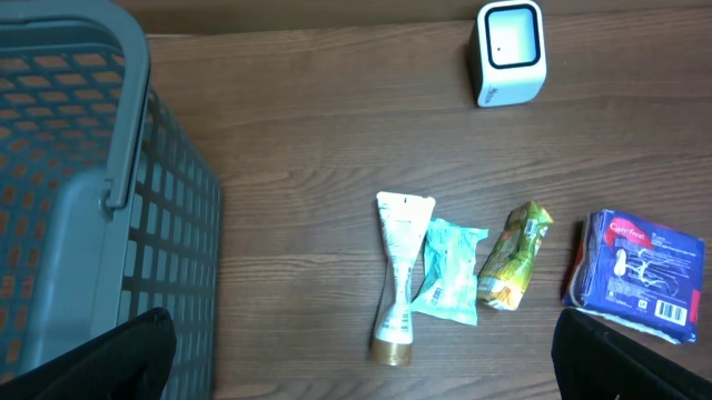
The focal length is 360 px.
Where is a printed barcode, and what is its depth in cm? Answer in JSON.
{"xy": [671, 312], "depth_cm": 40.5}
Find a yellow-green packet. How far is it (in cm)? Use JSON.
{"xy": [505, 273], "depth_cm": 42.3}
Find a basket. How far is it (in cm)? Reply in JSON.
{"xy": [109, 189], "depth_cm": 23.1}
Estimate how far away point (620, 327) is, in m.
0.456
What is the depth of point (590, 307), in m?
0.420
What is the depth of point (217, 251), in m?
0.467
